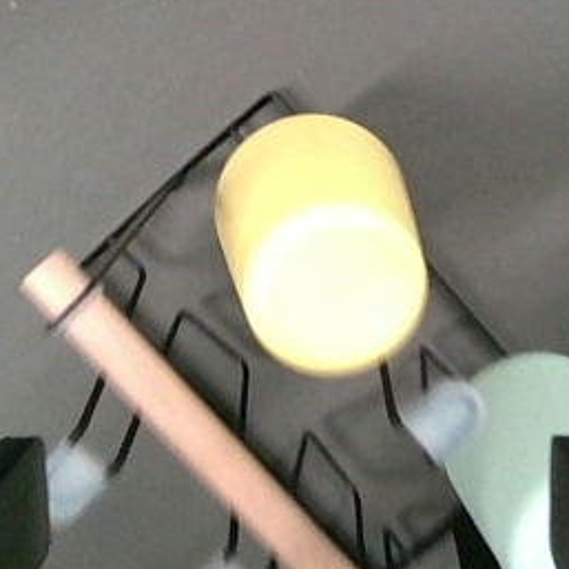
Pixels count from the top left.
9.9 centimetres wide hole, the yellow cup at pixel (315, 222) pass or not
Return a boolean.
true
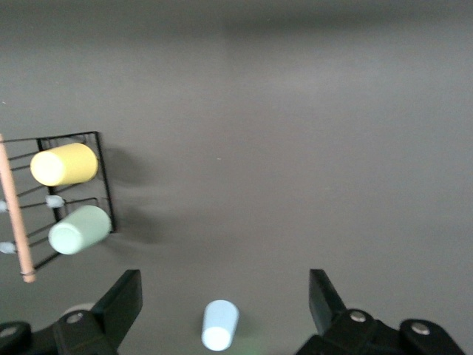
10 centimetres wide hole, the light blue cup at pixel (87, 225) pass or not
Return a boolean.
true
